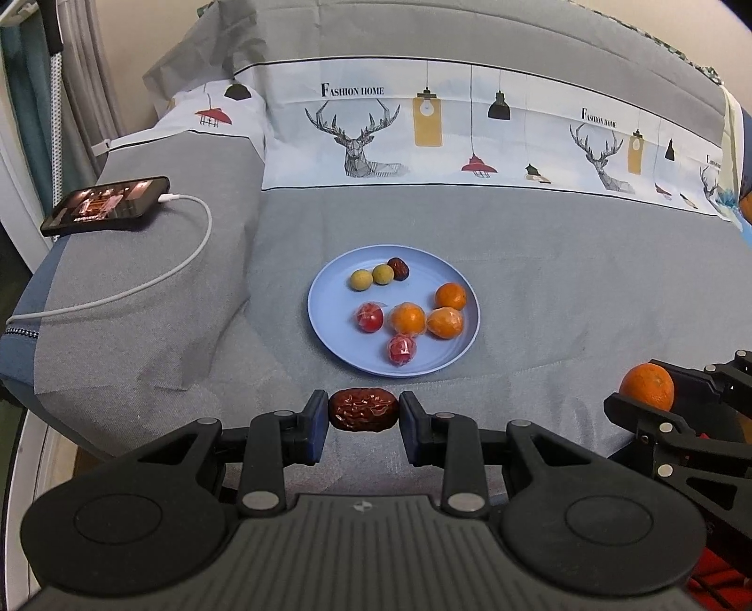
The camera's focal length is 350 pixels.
Which way the light blue plate seen at (332,302) moves to reach the phone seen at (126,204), left or right in the image: left.
toward the phone, the camera-relative depth direction for the light blue plate seen at (332,302): closer
To place the phone at the dark red date, the robot would have to move it horizontally to the right in the image.
Toward the dark red date, the phone must move in the image in this vertical direction: down.
